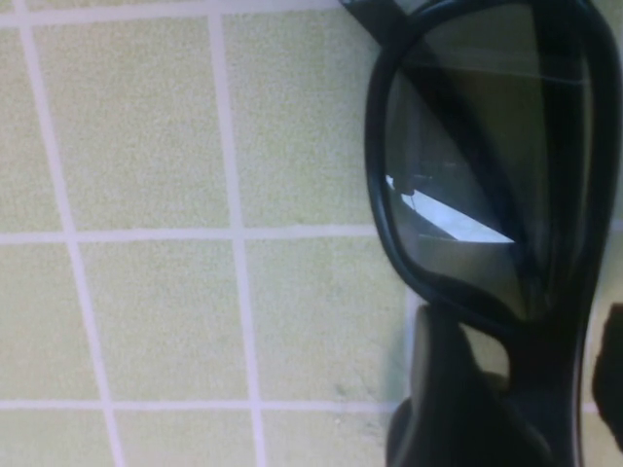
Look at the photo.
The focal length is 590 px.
Question: What's the distance to the surface at (459, 308) from the camera position (centimetres)? Tell me briefly.
Answer: About 12.8 cm from the camera.

Question: If you stretched a string from the surface at (365, 88) straight to the surface at (284, 14), how long would it be (centimetres)? Answer in a sentence.
Answer: The distance is about 2.2 cm.

Question: Give an estimate of the distance between the surface at (271, 115) and the surface at (441, 150). Use centimetres. Tell me briefly.
Answer: ~3.6 cm

Question: How far back from the lens is the surface at (284, 14) (centimetres)? Tell me briefly.
Answer: About 11.8 cm.

Question: What's the length of the vector from the surface at (139, 197) to the surface at (459, 308) (centimetres)? Tell me briefly.
Answer: Looks like 7.6 cm.

Question: What's the distance from my viewpoint to the surface at (365, 88) (centimetres)? Answer in a sentence.
Answer: That's 12.3 cm.

Question: Are the camera and the surface at (139, 197) separated by more than 6 cm?
Answer: Yes.

Question: What's the camera's distance to the surface at (271, 115) (centimetres)? Tell me briefly.
Answer: Close to 12.6 cm.

